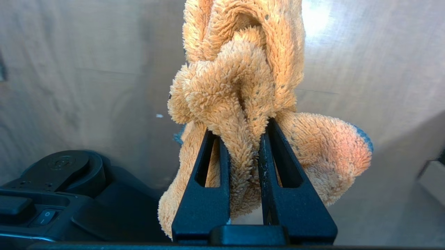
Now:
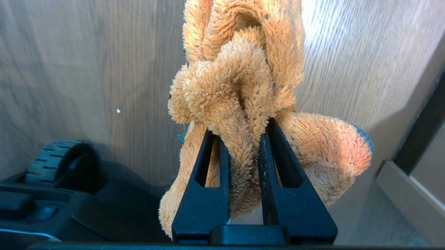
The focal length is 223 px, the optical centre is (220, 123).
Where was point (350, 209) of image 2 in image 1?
[390, 210]
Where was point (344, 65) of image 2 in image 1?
[391, 65]
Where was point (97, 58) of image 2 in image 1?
[142, 63]
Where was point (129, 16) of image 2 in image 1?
[178, 20]
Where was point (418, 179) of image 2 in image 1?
out of view
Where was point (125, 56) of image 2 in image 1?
[171, 60]
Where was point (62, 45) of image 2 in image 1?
[108, 51]
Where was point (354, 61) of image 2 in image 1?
[401, 61]
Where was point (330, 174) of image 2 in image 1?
moved
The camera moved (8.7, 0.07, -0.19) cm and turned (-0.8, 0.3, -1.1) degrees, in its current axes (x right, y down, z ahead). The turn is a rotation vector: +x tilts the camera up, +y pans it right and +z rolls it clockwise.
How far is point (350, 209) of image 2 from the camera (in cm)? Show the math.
Match in image 1: (390, 210)
Lens distortion: too large to triangulate
Depth by eye ≈ 52.0 cm
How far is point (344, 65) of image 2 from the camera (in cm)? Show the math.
Match in image 1: (391, 65)
Lens distortion: too large to triangulate
Depth by eye ≈ 40.2 cm
